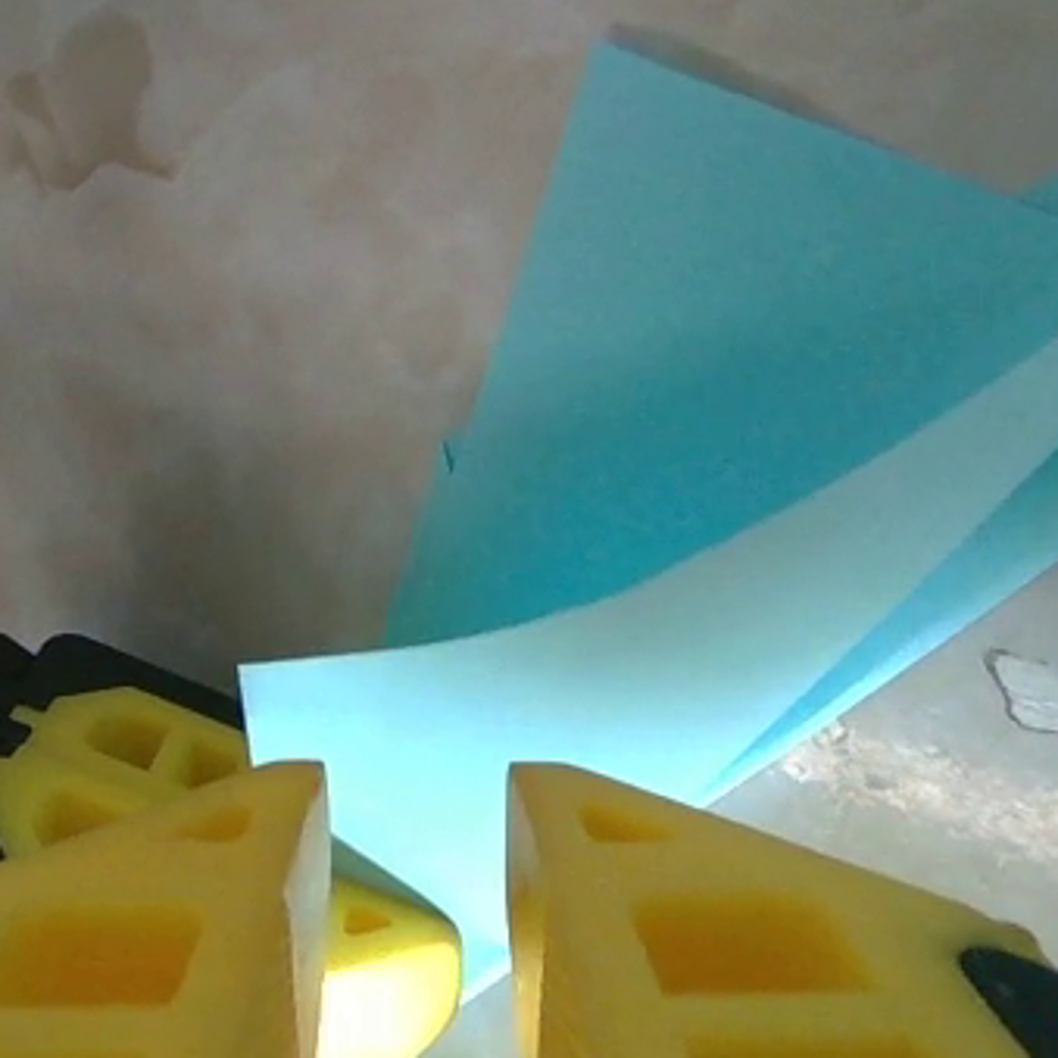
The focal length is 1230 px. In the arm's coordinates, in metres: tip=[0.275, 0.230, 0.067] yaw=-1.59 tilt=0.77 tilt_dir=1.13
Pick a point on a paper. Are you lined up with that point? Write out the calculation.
Paper: at (819, 391)
Where the gripper would land if lowered straight down: (719, 641)
Offset right in the image ≈ 0.006 m
Offset up in the image ≈ 0.026 m
Image right, in the arm's axes = (cos(yaw), sin(yaw)) = (cos(-1.59), sin(-1.59)) = (-0.019, -1.000)
Image up, in the arm's axes = (-sin(yaw), cos(yaw)) = (1.000, -0.019)
Move = offset right × image right + offset up × image up = 0.006 × (-0.019, -1.000) + 0.026 × (1.000, -0.019) = (0.026, -0.006) m
Target = tip + move = (0.275, 0.230) + (0.026, -0.006) = (0.301, 0.224) m
Length of the move = √(0.026² + (-0.006)²) = 0.027 m
Lined up (within 0.02 m)? 0.027 ≥ 0.02, so no
